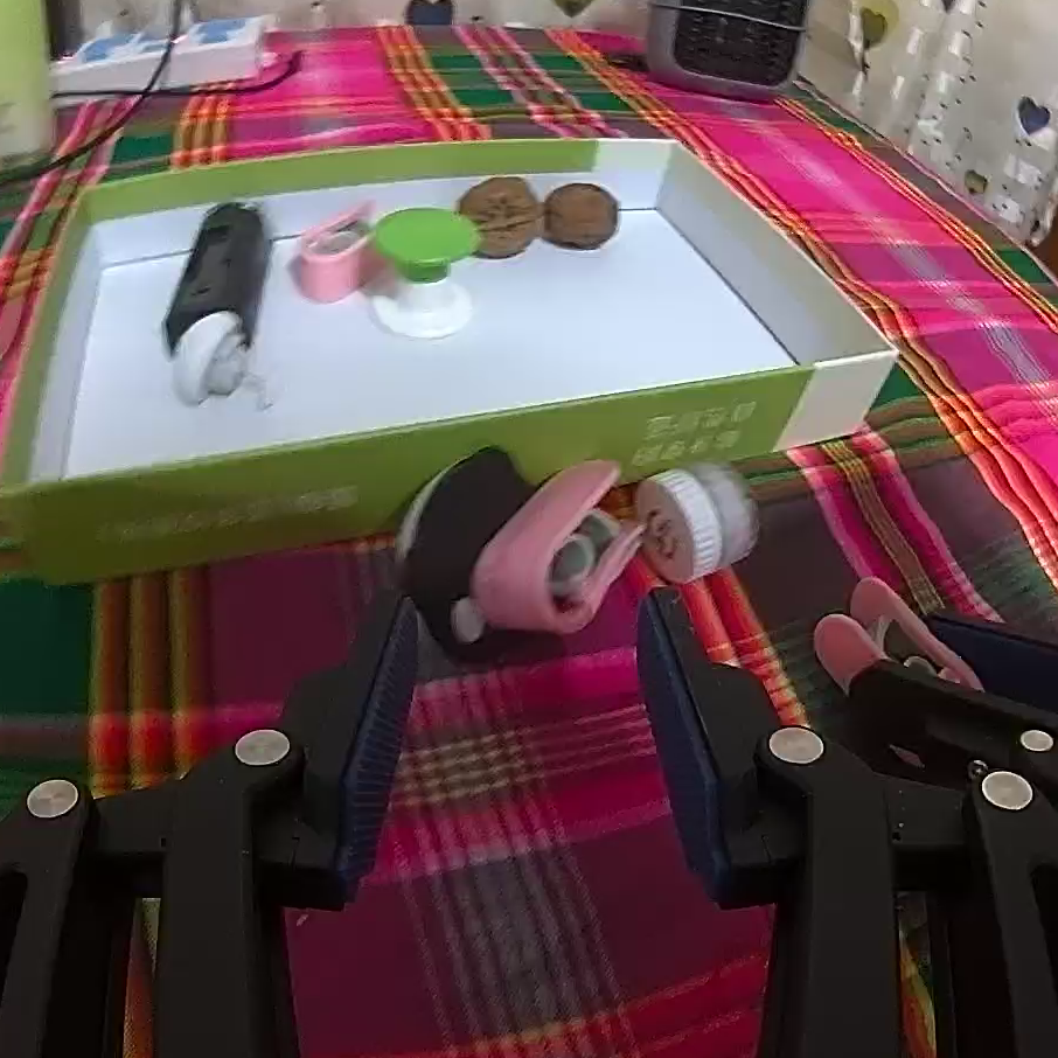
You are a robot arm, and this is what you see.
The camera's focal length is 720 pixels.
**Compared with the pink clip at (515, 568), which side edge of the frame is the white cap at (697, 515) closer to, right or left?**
right

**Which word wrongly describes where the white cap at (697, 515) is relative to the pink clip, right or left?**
left

